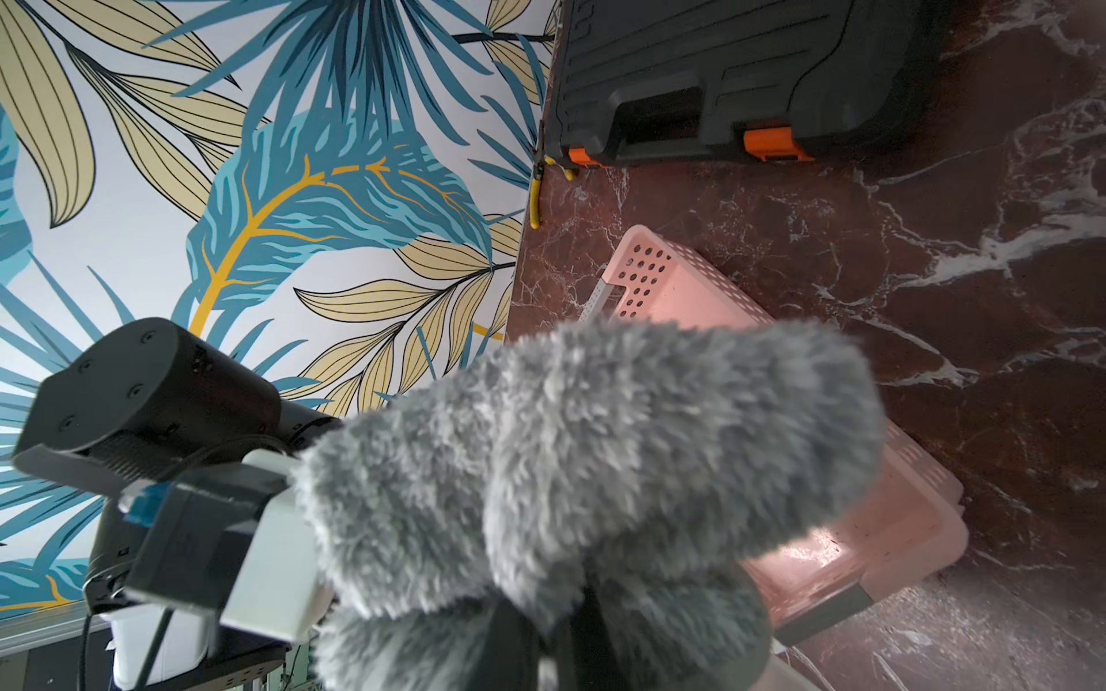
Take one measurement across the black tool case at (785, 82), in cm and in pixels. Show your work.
Actual size ≈ 35.3 cm
Edge pixels: (553, 82), (928, 82)
Size in the image = 928 - 553 = 375 px
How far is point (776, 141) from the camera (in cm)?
28.5
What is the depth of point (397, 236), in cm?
64.7
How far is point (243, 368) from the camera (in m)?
0.188
